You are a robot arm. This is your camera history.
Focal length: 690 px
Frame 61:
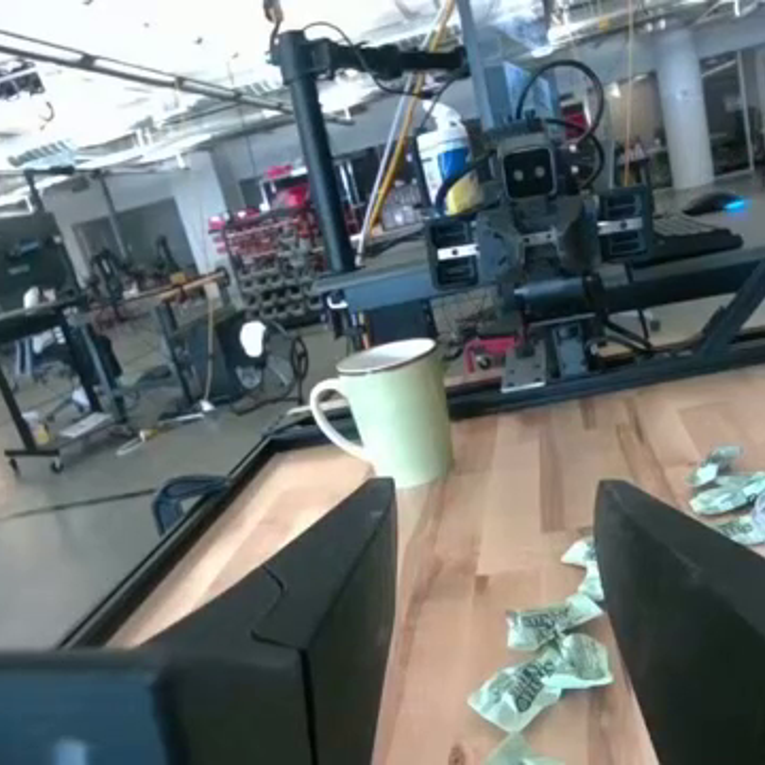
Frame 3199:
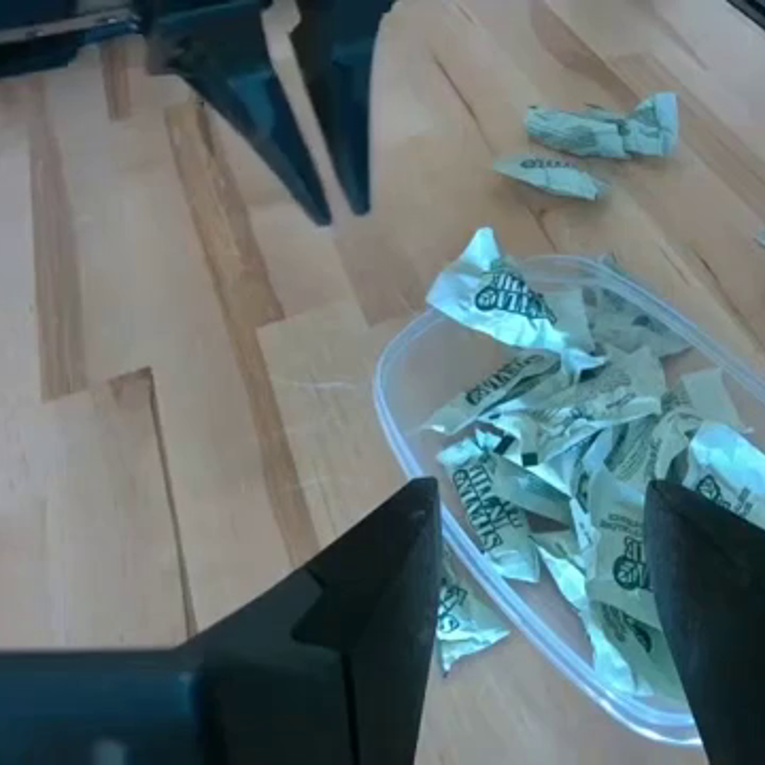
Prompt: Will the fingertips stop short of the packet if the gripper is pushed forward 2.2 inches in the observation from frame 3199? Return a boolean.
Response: true

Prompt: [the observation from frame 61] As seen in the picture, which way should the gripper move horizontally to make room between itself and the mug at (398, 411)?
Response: right

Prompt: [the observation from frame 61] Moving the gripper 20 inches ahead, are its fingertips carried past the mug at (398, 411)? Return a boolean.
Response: true

